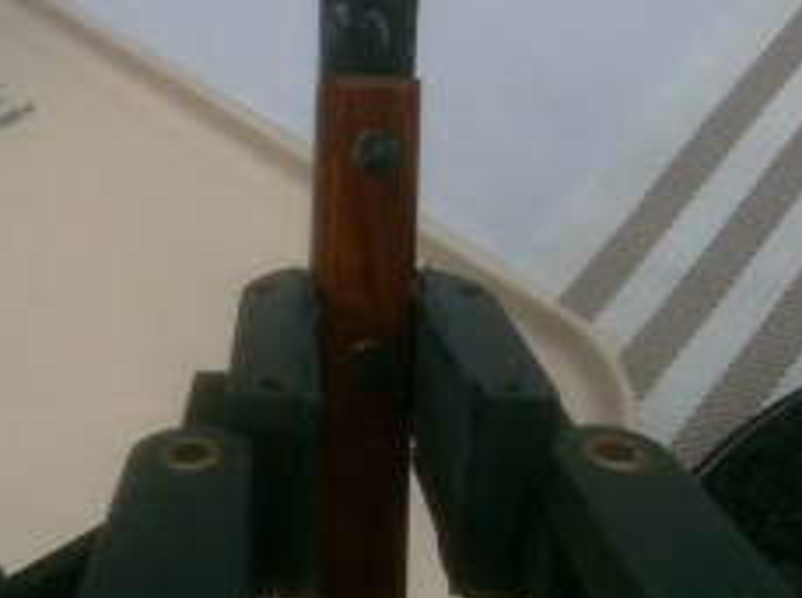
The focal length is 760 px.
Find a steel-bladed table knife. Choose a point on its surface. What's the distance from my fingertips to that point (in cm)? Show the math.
Where the fingertips would meet: at (353, 324), depth ≈ 11.2 cm
Steel-bladed table knife: at (365, 211), depth ≈ 8.1 cm
Forward = object depth - fingertip depth = 8.1 - 11.2 = -3.1 cm
Right of the fingertips ≈ -0.1 cm
Down from the fingertips ≈ -1.4 cm
Total distance = √(forward² + right² + down²) = √((-3.1)² + (-0.1)² + (-1.4)²) = 3.4 cm
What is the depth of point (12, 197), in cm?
27.8
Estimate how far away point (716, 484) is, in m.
0.16
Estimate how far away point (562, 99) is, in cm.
25.2
